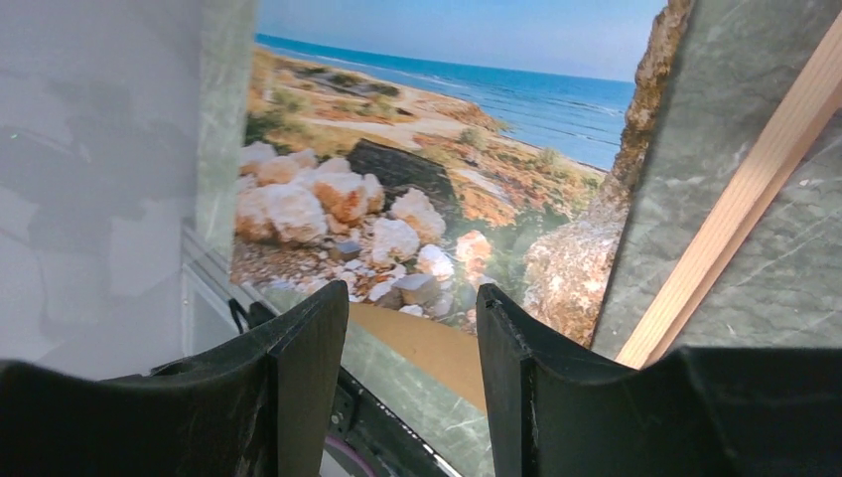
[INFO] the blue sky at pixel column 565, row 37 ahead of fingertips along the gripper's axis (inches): 7.0
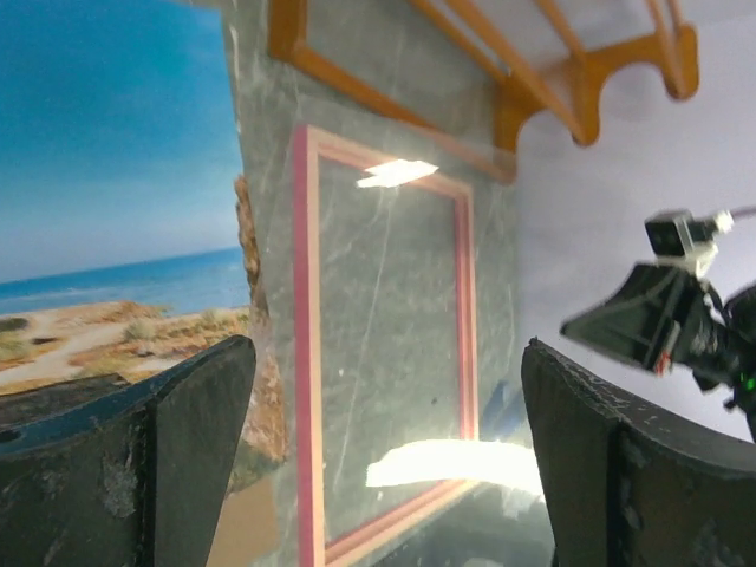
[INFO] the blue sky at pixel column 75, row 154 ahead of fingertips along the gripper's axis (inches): 7.7
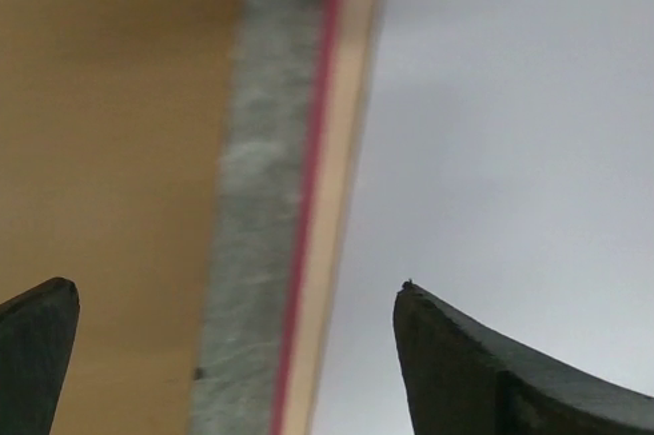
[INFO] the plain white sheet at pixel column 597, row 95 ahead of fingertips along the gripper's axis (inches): 6.2
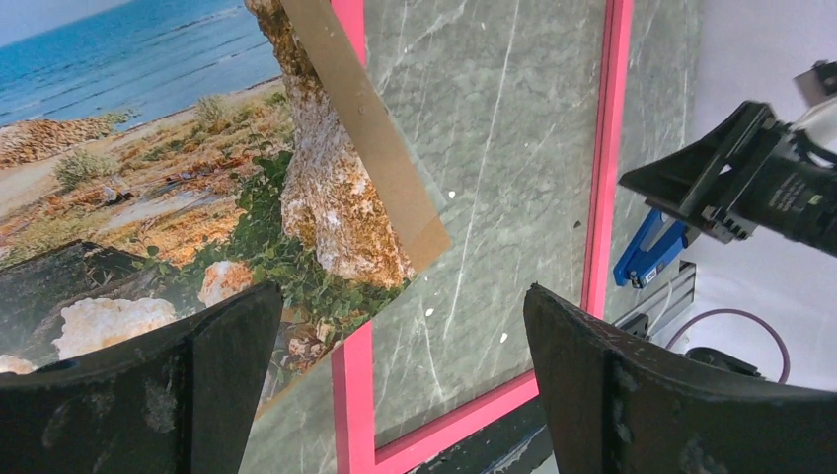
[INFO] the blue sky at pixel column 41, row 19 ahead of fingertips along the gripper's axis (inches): 3.5
